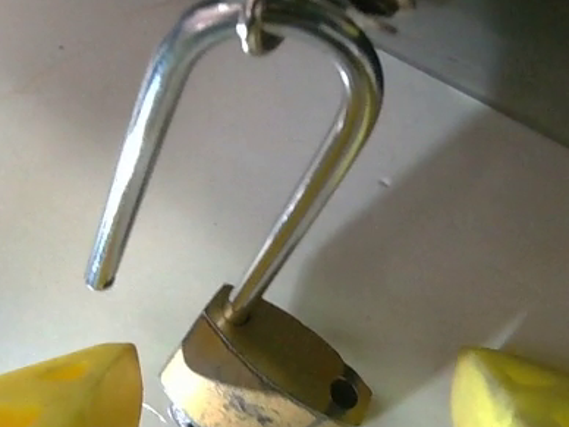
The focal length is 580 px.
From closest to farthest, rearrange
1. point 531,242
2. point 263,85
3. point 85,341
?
point 531,242 → point 263,85 → point 85,341

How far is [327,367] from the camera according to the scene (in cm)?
9.4

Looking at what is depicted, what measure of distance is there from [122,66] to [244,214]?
47mm

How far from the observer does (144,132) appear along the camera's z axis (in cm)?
6.2

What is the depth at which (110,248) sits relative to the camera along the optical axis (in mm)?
79

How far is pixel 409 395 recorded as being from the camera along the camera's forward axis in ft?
0.339

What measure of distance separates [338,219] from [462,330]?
29mm

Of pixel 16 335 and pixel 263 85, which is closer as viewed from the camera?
pixel 263 85

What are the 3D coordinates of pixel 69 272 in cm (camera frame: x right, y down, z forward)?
(-5.1, 1.4, 13.9)

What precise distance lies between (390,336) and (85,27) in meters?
0.101

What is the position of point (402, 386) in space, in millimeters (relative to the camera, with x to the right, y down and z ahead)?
(21, 30, 104)

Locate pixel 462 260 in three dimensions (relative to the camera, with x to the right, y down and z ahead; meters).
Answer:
(0.030, 0.008, 0.099)

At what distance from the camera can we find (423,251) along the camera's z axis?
0.102 metres

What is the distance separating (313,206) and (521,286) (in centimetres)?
4.5

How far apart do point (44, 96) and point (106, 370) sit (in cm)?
8.7

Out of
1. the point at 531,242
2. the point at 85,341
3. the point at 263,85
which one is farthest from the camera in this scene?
the point at 85,341

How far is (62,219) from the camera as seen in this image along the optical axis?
140mm

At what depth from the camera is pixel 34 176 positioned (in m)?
0.144

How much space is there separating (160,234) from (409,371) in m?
0.059

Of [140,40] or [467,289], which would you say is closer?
[467,289]

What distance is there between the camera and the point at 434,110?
101mm

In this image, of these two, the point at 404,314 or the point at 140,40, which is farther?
the point at 140,40

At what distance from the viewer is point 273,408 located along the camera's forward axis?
91 mm
